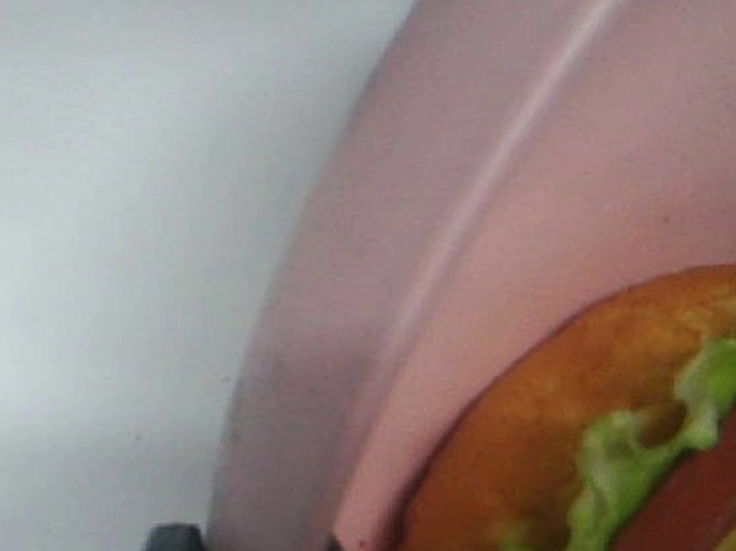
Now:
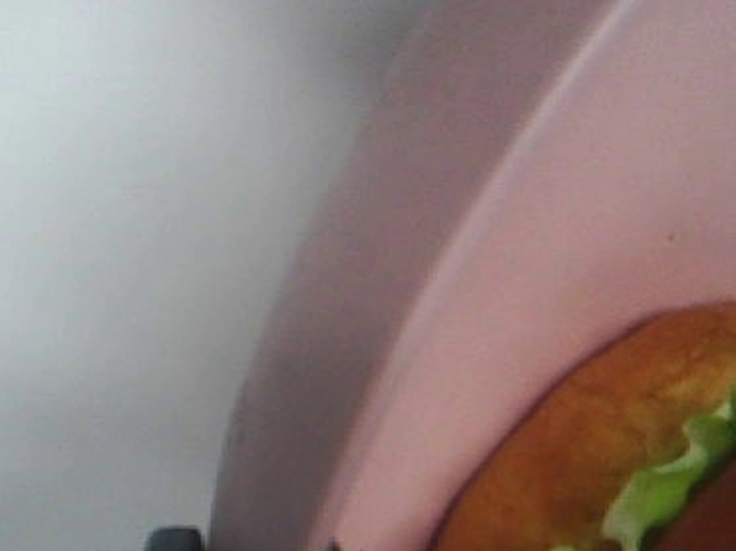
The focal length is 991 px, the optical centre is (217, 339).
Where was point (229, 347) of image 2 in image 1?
out of view
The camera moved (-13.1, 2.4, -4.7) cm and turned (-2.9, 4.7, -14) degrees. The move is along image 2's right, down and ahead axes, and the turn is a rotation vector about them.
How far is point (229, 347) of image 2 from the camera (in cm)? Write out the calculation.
Same point in image 1: out of view, so can't triangulate
Estimated depth ≈ 21.9 cm
